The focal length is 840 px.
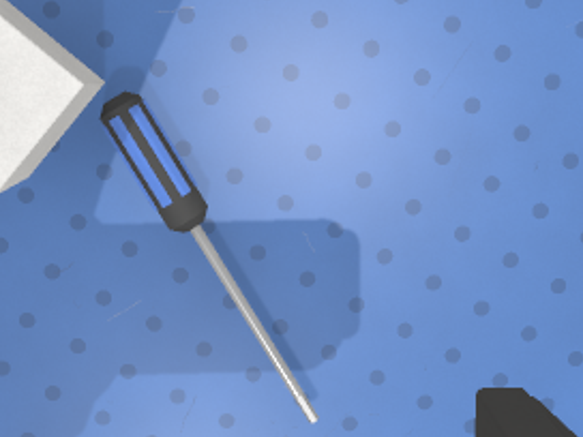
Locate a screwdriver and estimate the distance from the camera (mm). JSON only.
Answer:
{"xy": [181, 204], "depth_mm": 240}

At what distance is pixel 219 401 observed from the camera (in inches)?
10.47

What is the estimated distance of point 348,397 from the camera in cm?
26.9

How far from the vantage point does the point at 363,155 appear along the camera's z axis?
255mm

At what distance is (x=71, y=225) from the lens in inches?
9.95

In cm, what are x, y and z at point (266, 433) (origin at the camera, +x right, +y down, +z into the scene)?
(-0.8, 6.9, 26.9)

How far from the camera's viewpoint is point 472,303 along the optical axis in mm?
266

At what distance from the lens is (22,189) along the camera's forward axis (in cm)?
25.0

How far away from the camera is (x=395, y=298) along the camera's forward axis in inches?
10.40

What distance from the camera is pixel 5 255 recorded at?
25.3 centimetres
